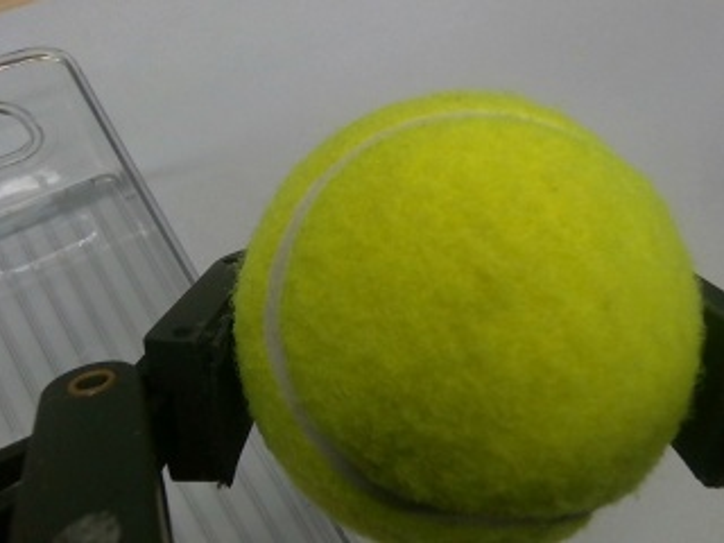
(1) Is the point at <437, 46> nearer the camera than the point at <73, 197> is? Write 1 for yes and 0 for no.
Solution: 0
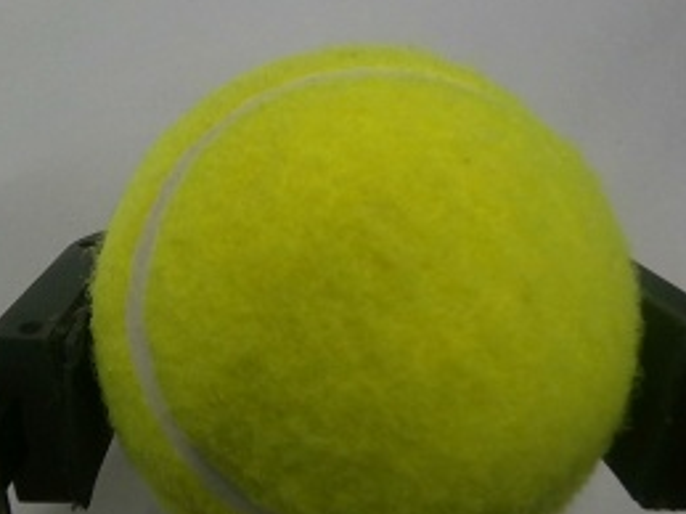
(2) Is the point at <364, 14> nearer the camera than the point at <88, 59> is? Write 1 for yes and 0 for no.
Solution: 0
